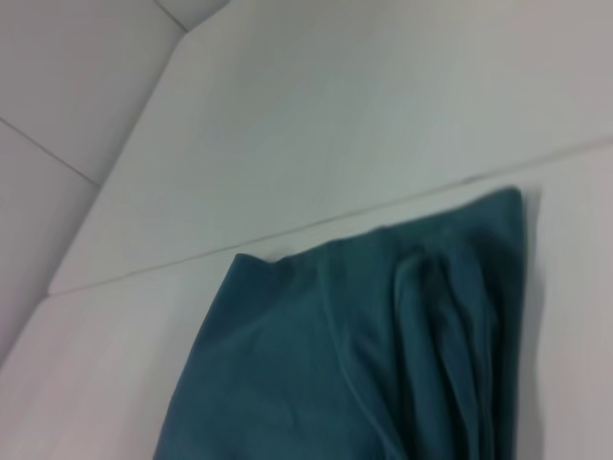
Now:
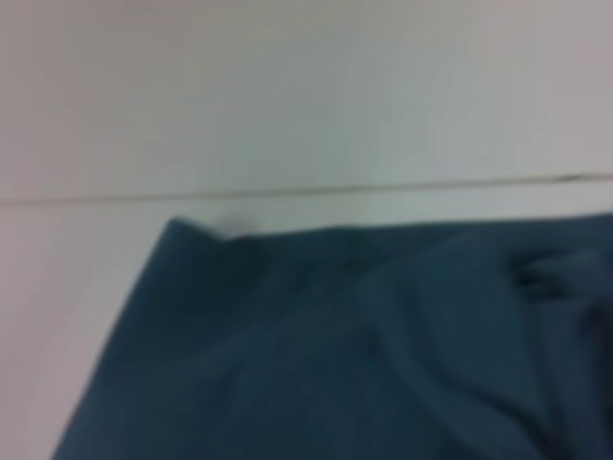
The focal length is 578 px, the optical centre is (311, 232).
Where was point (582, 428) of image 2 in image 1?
[446, 343]
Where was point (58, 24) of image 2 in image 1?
[185, 142]
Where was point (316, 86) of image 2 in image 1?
[328, 151]
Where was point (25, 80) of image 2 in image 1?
[167, 185]
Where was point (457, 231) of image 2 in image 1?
[396, 233]
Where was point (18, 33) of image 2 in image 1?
[163, 153]
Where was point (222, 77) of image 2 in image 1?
[275, 157]
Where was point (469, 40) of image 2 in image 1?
[420, 96]
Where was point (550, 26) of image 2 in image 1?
[470, 74]
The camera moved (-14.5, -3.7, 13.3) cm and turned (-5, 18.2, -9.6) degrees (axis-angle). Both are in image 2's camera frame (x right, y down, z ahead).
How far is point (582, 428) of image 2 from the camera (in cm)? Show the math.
Same point in image 1: (446, 343)
Lens distortion: small
Without the rotation = (446, 343) rotated by (5, -18.2, 9.6) degrees = (245, 295)
Disparity in x = 245 - 582 = -337 px
Pixels from centre = 245 - 311 = -66 px
Depth = (focal length * move right - pixels from centre * move ahead) / disparity = (578 * (-14.5) - (-66) * 13.3) / (-337) = (-8381 - (-877.8)) / (-337) = -7503.2 / (-337) = 22.3 cm
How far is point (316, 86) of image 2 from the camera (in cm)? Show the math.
Same point in image 1: (328, 151)
Lens distortion: small
Without the rotation = (328, 151) rotated by (5, -18.2, 9.6) degrees = (158, 83)
Disparity in x = 158 - 316 = -158 px
Pixels from centre = 158 - 311 = -153 px
Depth = (focal length * move right - pixels from centre * move ahead) / disparity = (578 * (-14.5) - (-153) * 13.3) / (-158) = (-8381 - (-2034.9)) / (-158) = -6346.1 / (-158) = 40.2 cm
